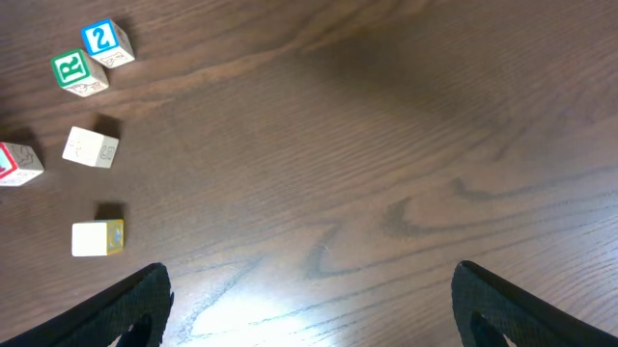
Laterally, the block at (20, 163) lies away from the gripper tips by 26.4 cm left.
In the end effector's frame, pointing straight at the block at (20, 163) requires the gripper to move down.
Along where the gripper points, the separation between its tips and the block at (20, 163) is 19.0 cm.
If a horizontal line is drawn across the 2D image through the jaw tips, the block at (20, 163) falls above it.
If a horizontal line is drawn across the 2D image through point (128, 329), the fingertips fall above it.
